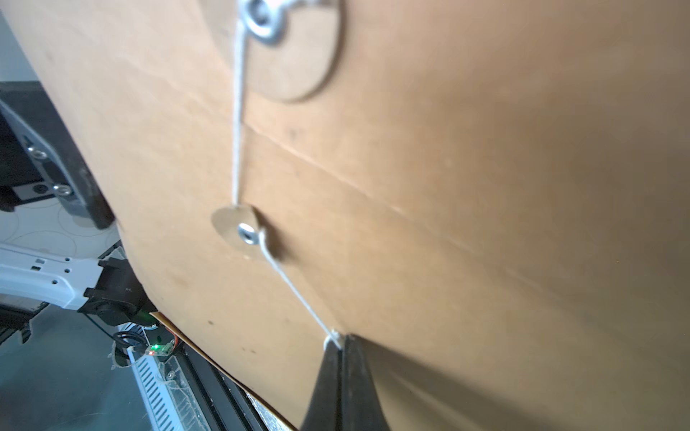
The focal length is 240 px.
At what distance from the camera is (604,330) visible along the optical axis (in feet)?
0.155

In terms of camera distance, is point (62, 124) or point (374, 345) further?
point (62, 124)

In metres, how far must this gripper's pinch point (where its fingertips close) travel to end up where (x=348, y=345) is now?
0.012

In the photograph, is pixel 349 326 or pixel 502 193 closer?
pixel 502 193

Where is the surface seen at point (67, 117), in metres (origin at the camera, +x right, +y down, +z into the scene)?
(-0.116, -0.038, 0.101)

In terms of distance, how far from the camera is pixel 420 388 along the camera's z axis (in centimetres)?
8.5

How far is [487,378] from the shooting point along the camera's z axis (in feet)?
0.227

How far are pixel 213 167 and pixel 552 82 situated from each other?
7.7 cm

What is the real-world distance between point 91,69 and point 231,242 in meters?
0.066

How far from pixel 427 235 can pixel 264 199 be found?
0.044 meters

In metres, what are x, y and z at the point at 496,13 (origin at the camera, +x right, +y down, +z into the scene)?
(0.021, -0.025, 0.032)

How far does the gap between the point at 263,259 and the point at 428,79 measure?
2.81 inches

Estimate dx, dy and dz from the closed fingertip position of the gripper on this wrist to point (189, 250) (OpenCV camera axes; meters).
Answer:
(-0.071, -0.035, 0.016)

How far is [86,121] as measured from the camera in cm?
9.5

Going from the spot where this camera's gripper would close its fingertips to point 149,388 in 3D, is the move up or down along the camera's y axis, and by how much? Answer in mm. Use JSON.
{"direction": "down", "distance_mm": 236}

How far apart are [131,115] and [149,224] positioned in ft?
0.176

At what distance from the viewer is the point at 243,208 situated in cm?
7.3

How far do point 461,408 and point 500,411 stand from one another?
0.012 meters

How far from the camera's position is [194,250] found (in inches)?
4.27

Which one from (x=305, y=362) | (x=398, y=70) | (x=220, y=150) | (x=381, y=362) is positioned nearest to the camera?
(x=398, y=70)

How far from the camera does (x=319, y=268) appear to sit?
74mm

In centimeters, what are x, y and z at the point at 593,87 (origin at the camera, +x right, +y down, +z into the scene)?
(3.3, -1.6, 3.2)

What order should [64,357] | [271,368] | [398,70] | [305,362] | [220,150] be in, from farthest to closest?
[64,357]
[271,368]
[305,362]
[220,150]
[398,70]

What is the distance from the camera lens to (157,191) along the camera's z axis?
94 mm

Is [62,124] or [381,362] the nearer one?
[381,362]

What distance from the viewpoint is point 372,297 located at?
2.78 inches

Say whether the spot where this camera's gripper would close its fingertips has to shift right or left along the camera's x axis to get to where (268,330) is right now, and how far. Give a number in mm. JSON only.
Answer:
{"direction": "left", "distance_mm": 37}
